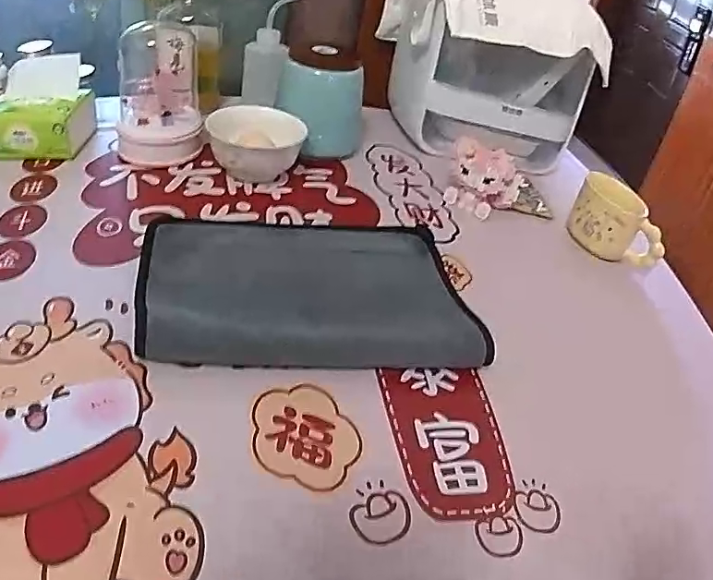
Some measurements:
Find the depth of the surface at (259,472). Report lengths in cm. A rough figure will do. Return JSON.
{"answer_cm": 37}
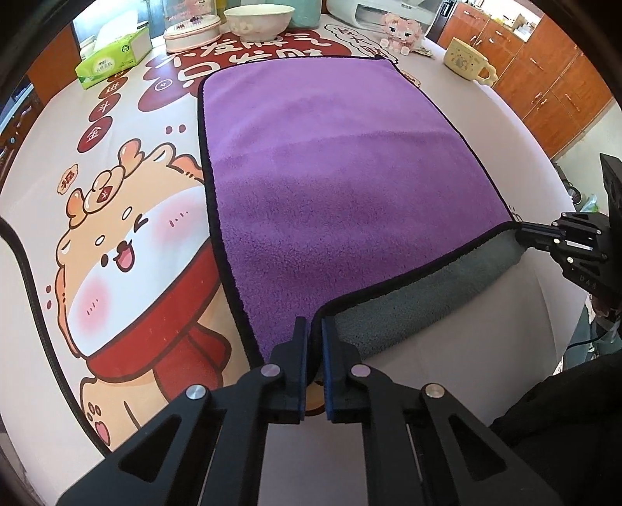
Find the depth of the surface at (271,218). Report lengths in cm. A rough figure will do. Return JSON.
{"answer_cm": 15}
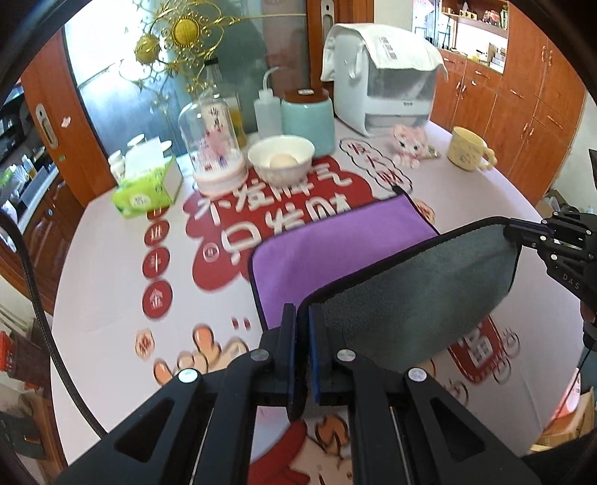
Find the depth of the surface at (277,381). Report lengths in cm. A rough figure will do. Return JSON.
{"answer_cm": 7}
